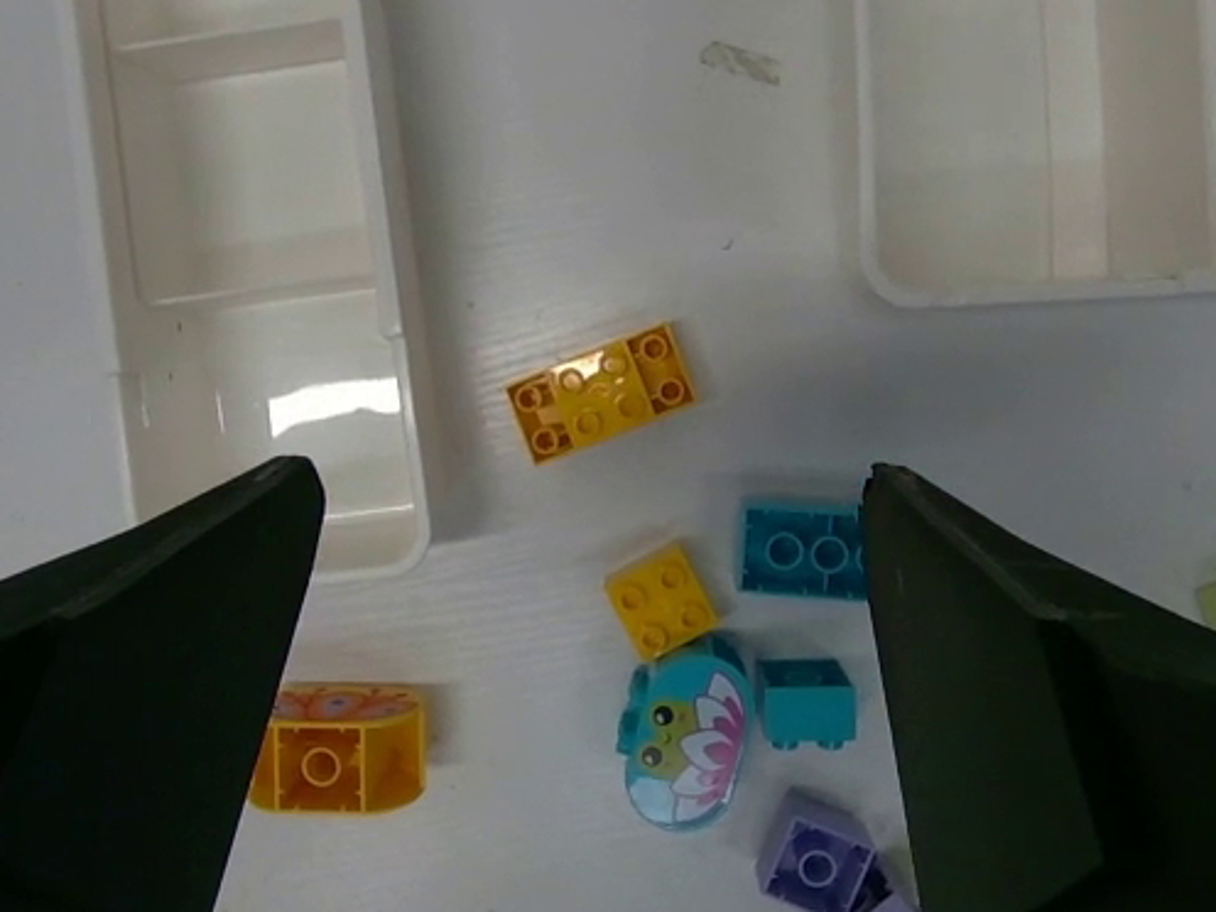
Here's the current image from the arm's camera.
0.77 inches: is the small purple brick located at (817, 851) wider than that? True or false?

True

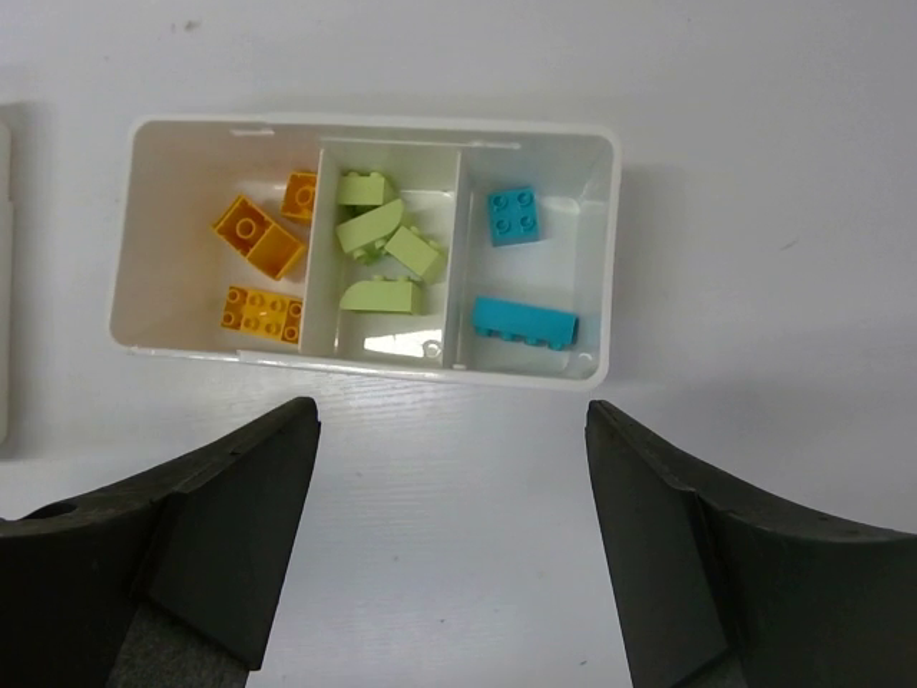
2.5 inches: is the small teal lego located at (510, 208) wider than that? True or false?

False

